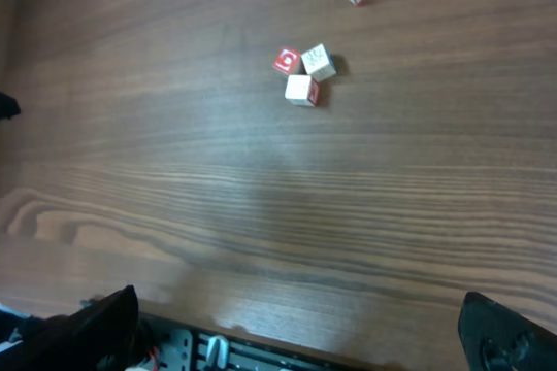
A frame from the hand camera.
Sighting down the gripper, is the red-faced cube seen at (x=288, y=65) within 0.02 m of that line? Reply YES or NO. NO
How far does the hand have to reach forward to get level with the pale wooden cube seen at (x=318, y=62)? I need it in m. Round it. 0.36 m
Which side would I find the pale wooden cube seen at (x=318, y=62) on relative to my fingers, left or right? right
Using the camera on my hand, how far up or down is the pale wooden cube seen at (x=318, y=62) from where I point? I need it in m. Round it. 0.04 m up
